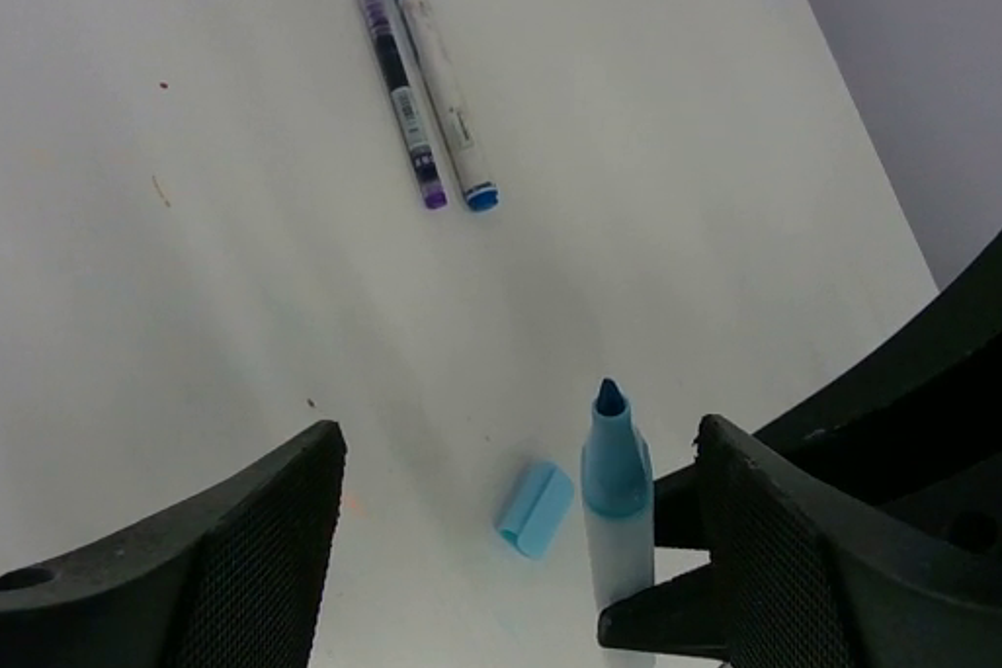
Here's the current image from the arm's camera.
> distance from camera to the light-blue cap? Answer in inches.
The depth is 13.0 inches.
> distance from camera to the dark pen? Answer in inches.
The depth is 14.1 inches.
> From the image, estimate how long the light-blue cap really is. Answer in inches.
It's 1.6 inches long.
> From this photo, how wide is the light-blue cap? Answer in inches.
I'd put it at 1.0 inches.
